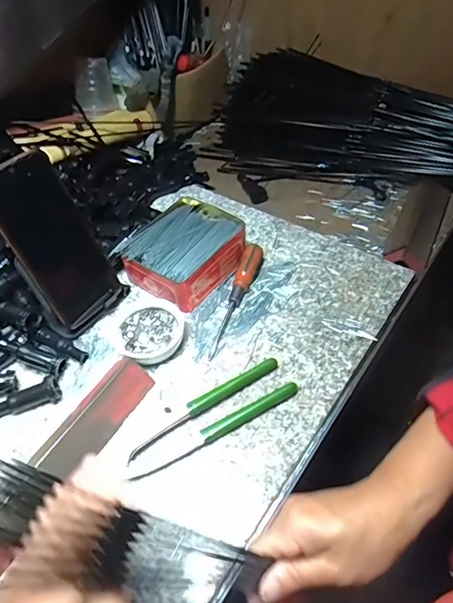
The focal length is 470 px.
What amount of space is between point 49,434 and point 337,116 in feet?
1.910

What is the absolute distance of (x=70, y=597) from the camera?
0.694ft

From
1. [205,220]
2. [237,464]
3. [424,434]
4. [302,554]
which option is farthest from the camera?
[205,220]

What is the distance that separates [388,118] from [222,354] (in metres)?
0.445

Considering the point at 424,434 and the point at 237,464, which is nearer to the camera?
the point at 424,434

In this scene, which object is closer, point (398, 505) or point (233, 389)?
point (398, 505)

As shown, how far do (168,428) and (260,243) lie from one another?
0.887ft

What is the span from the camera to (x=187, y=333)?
505 millimetres

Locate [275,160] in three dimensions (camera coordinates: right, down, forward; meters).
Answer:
(0.078, -0.222, 0.743)

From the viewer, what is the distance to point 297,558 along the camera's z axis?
323 millimetres

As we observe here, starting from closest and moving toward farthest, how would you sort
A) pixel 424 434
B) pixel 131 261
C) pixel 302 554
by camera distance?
pixel 302 554 < pixel 424 434 < pixel 131 261

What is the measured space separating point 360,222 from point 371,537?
0.432m

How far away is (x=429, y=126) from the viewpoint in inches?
26.28

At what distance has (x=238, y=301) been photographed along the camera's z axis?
0.524m

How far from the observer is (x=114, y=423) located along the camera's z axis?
0.436 metres

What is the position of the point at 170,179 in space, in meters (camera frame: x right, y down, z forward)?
(-0.080, -0.175, 0.679)

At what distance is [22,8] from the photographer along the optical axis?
547mm

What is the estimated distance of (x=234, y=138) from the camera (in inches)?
29.89

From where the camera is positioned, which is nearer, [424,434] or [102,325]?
[424,434]

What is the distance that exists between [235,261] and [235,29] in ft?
1.675

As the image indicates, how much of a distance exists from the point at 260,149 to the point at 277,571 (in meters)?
0.598

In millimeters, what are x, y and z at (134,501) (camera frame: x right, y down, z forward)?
(-76, 165, 389)

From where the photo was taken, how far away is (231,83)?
0.831m
